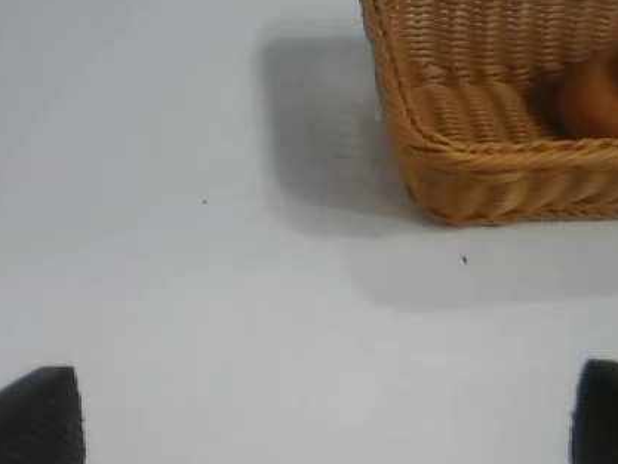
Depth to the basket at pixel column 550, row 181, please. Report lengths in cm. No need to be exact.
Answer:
42 centimetres.
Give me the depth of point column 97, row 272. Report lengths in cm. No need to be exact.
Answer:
44 centimetres.
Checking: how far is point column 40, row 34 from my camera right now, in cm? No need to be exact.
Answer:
58 centimetres.
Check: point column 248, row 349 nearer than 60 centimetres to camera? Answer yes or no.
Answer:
Yes.
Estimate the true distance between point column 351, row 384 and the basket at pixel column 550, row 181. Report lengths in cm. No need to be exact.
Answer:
16 centimetres.
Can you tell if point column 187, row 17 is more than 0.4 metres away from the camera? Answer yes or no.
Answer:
Yes.
